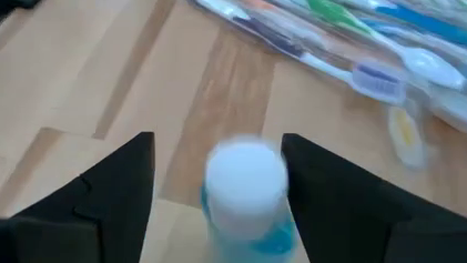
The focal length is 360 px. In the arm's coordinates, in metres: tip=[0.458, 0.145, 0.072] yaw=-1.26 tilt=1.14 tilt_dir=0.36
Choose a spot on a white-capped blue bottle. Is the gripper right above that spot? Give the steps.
White-capped blue bottle: pixel (245, 201)
Going straight down, the gripper lands at: (224, 248)
Offset right in the picture ~ 0.005 m
Offset up in the picture ~ -0.023 m (measured in the arm's xy plane; from this camera angle, the point appears above the landing spot)
Picture right, in the arm's axes = (cos(yaw), sin(yaw)) = (cos(-1.26), sin(-1.26)) = (0.306, -0.952)
Picture up, in the arm's axes = (-sin(yaw), cos(yaw)) = (0.952, 0.306)
Move = offset right * picture right + offset up * picture up = 0.005 * (0.306, -0.952) + (-0.023) * (0.952, 0.306) = (-0.020, -0.012) m
New position = tip + move = (0.458, 0.145) + (-0.020, -0.012) = (0.438, 0.133) m
Distance to move = sqrt((-0.020)**2 + (-0.012)**2) = 0.023 m
Lined up (within 0.02 m)? 0.023 >= 0.02, so no
